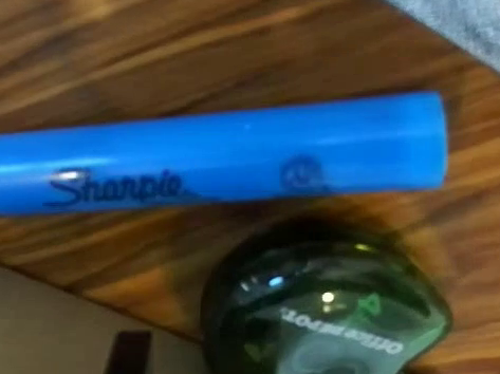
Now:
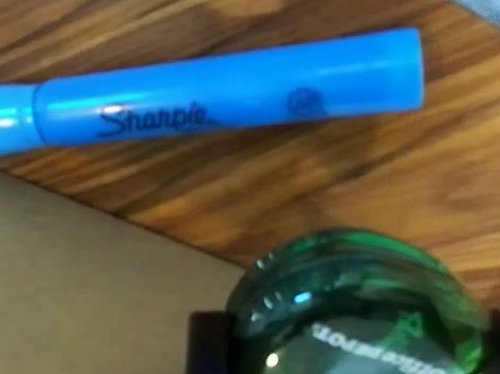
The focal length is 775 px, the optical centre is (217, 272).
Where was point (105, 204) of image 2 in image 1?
[56, 278]
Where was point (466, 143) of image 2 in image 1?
[483, 221]
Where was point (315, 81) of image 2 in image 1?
[317, 151]
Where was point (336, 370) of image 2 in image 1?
moved
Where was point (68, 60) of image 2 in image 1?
[13, 114]
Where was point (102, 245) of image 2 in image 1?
[52, 329]
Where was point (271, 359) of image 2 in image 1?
out of view
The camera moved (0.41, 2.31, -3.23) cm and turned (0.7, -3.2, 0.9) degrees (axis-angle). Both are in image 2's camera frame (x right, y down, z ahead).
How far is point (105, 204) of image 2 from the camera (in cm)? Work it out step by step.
Match in image 1: (56, 278)
Lens distortion: small
Without the rotation = (56, 278) rotated by (-0.7, 3.2, -0.9) degrees = (101, 290)
Parallax in y = 290 − 204 = 86 px
Pixels from centre = 290 − 272 = 18 px
Depth = (focal length × move down − pixels from centre × move ahead) / parallax = (775 × 2.31 − 18 × (-3.23)) / 86 = (1790.25 − (-58.14)) / 86 = 1848.39 / 86 = 21.5 cm
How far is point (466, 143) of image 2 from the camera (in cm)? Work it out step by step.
Match in image 1: (483, 221)
Lens distortion: small
Without the rotation = (483, 221) rotated by (-0.7, 3.2, -0.9) degrees = (531, 225)
Parallax in y = 225 − 143 = 82 px
Pixels from centre = 225 − 272 = -47 px
Depth = (focal length × move down − pixels from centre × move ahead) / parallax = (775 × 2.31 − (-47) × (-3.23)) / 82 = (1790.25 − 151.81) / 82 = 1638.44 / 82 = 20.0 cm
